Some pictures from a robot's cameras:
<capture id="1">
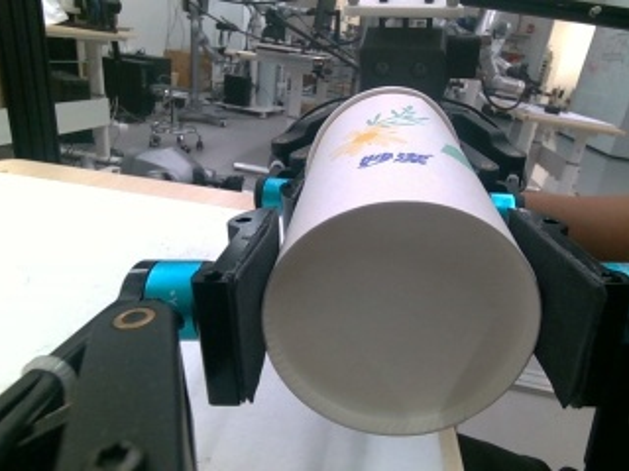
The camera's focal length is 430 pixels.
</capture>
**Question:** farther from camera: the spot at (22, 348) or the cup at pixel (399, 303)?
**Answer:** spot at (22, 348)

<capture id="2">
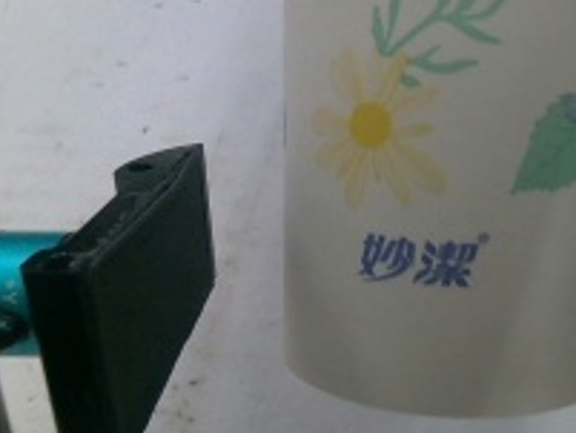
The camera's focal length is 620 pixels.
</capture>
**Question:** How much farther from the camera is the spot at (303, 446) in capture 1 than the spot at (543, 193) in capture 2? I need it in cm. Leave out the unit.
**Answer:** 15.1

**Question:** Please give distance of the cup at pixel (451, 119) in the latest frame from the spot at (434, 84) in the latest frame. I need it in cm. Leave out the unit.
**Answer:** 0.5

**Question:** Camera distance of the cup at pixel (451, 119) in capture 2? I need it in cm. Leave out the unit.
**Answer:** 7.5

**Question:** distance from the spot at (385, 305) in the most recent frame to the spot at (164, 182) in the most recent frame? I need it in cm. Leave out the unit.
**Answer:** 3.7

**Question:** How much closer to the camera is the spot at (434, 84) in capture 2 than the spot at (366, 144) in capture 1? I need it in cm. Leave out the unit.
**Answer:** 3.0

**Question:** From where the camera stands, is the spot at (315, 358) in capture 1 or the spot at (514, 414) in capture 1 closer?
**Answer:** spot at (315, 358) in capture 1

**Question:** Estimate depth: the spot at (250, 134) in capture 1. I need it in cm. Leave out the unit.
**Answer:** 389.4

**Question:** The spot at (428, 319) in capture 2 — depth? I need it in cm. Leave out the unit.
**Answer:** 8.0

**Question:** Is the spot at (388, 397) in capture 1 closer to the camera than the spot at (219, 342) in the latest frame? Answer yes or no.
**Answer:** yes

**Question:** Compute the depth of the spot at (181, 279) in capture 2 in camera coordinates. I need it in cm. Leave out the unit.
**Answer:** 9.7

